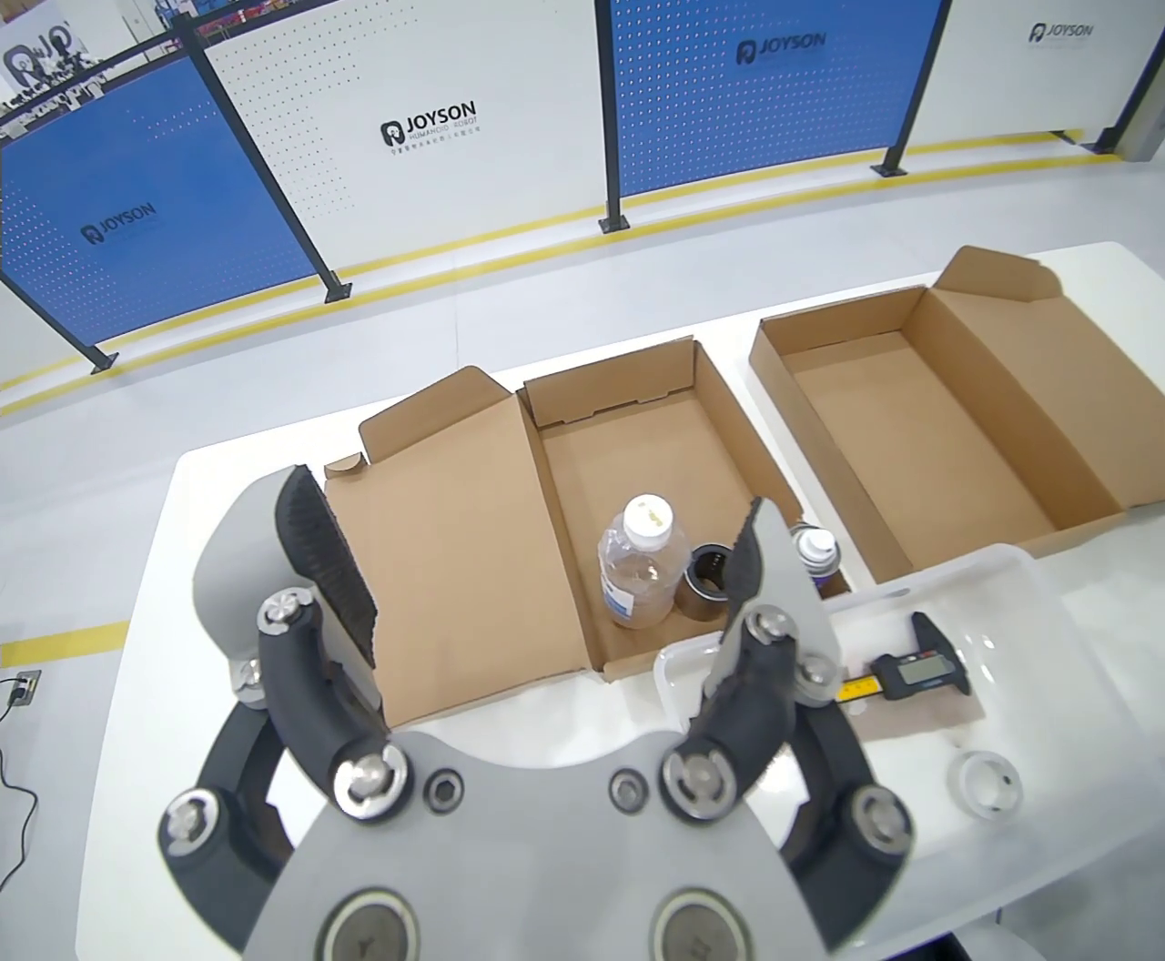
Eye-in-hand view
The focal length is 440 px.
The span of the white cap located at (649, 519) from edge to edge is 1.2 in.
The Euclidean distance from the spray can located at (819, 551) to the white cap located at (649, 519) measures 5.7 in.
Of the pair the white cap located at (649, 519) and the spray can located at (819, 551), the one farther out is the spray can.
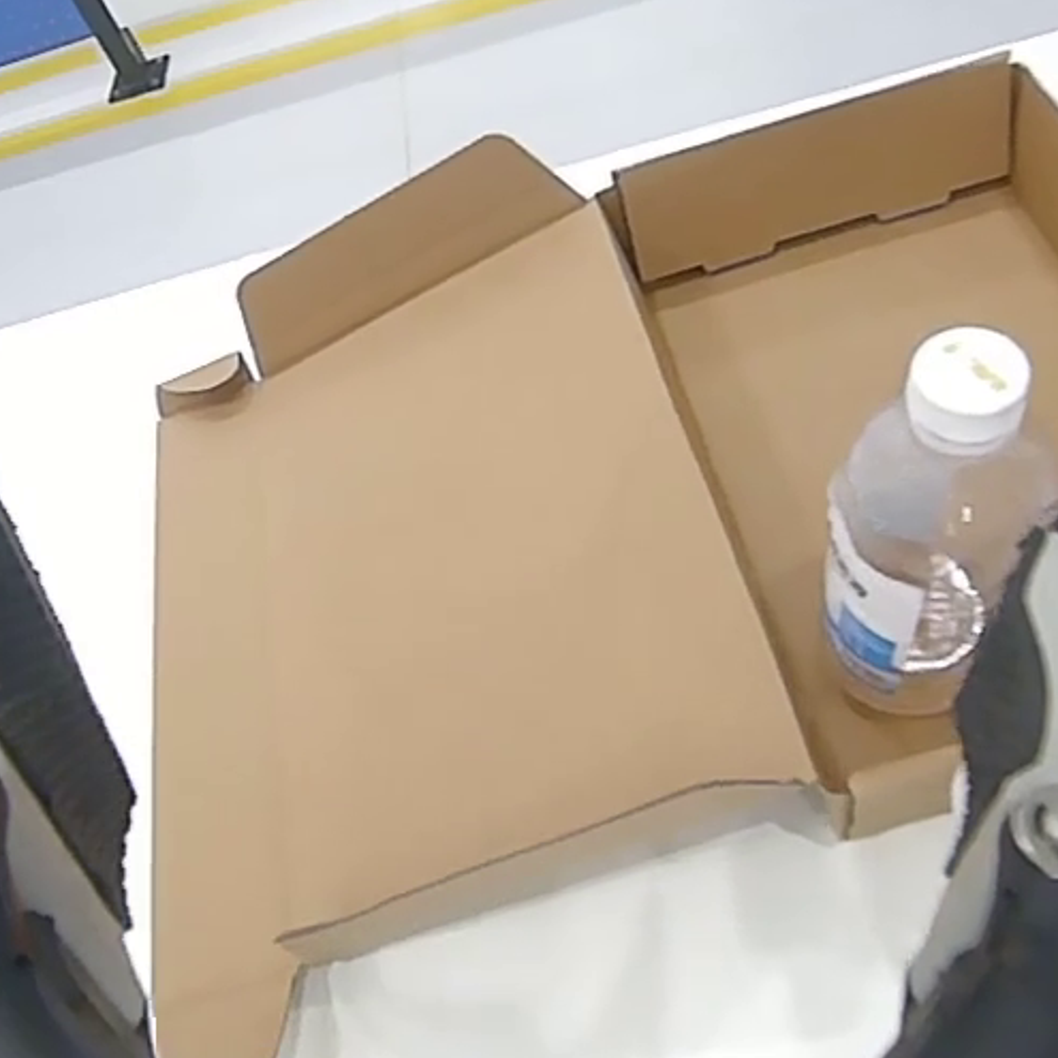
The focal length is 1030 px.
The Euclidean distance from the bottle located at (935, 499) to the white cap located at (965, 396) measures 1.5 in.
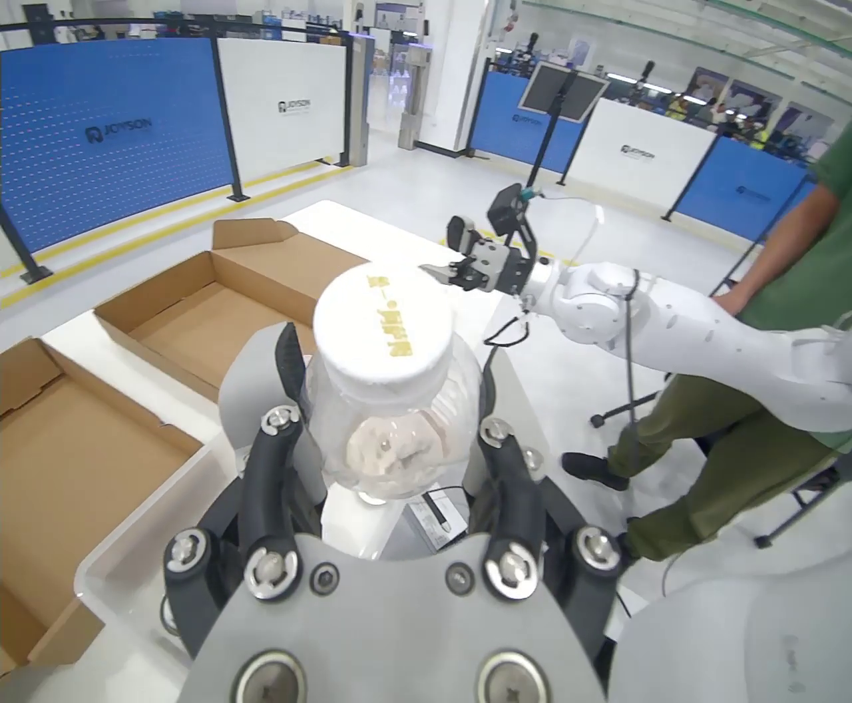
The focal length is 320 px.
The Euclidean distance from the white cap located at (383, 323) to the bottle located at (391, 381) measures 0.7 in.
